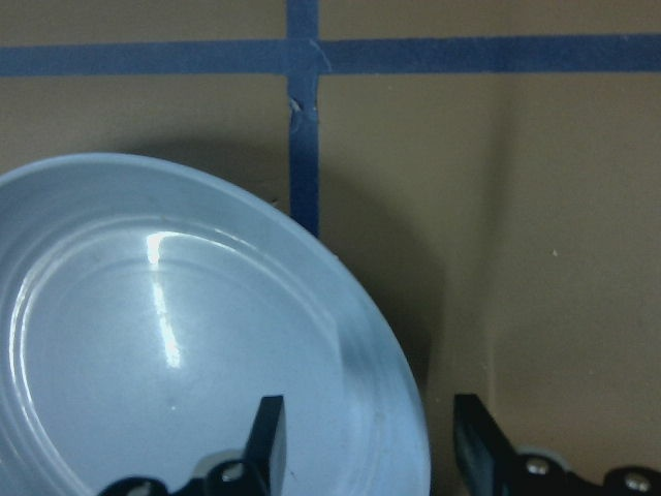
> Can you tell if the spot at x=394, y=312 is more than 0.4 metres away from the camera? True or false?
false
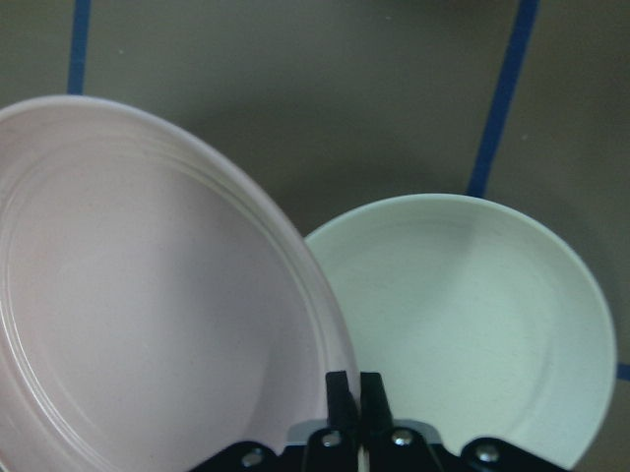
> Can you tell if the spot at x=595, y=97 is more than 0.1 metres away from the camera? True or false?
true
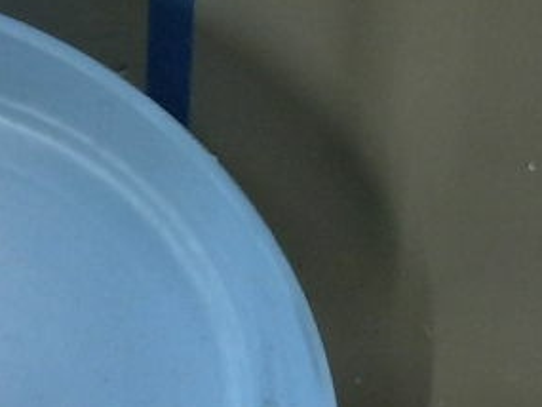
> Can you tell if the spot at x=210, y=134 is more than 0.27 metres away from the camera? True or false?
false
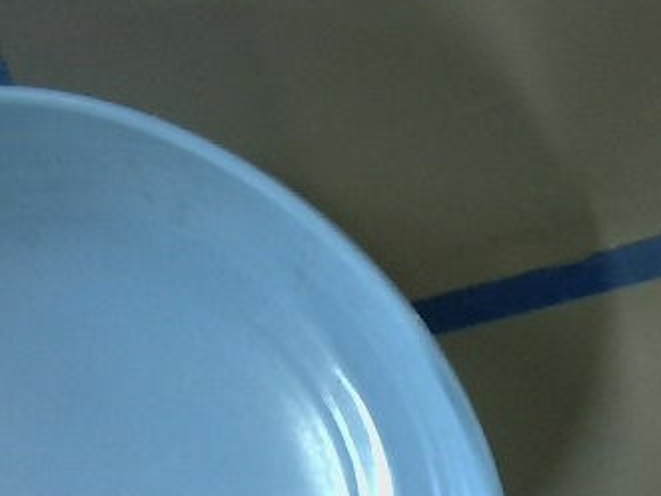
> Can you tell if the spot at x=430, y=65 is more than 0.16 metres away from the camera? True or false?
true
